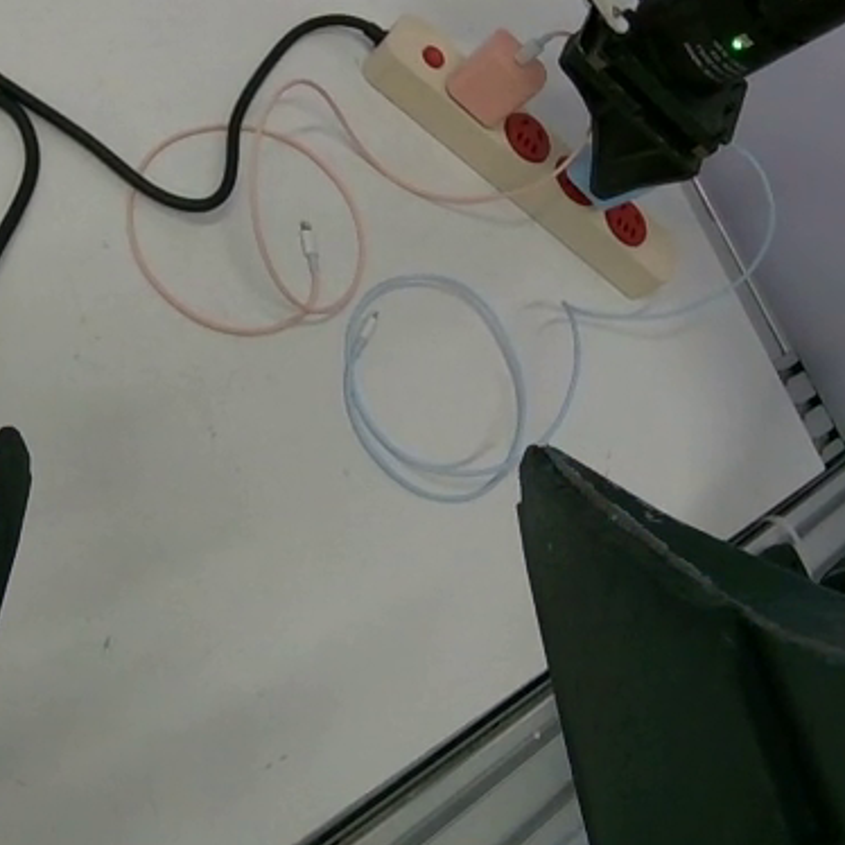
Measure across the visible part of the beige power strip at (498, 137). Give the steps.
Actual size ~ 24.6 cm
Edges: (385, 41), (666, 279)
Size in the image = sqrt((666 - 385)**2 + (279 - 41)**2) = 368 px
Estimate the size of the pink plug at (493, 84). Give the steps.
Actual size ~ 4.5 cm
Edges: (466, 111), (519, 59)
Size in the image = sqrt((519 - 466)**2 + (111 - 59)**2) = 74 px
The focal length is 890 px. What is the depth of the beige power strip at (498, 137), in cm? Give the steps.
Distance from the camera = focal length * actual size / size in the image = 890 * 24.6 / 368 = 59.5 cm
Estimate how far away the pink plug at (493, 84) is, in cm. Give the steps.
Distance from the camera = focal length * actual size / size in the image = 890 * 4.5 / 74 = 54.1 cm
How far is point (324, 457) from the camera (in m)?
0.447
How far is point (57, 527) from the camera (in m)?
0.372
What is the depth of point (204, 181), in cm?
47.1
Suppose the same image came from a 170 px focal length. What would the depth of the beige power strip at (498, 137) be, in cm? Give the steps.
Distance from the camera = focal length * actual size / size in the image = 170 * 24.6 / 368 = 11.4 cm
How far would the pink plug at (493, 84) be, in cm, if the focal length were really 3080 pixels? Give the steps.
Distance from the camera = focal length * actual size / size in the image = 3080 * 4.5 / 74 = 187.3 cm
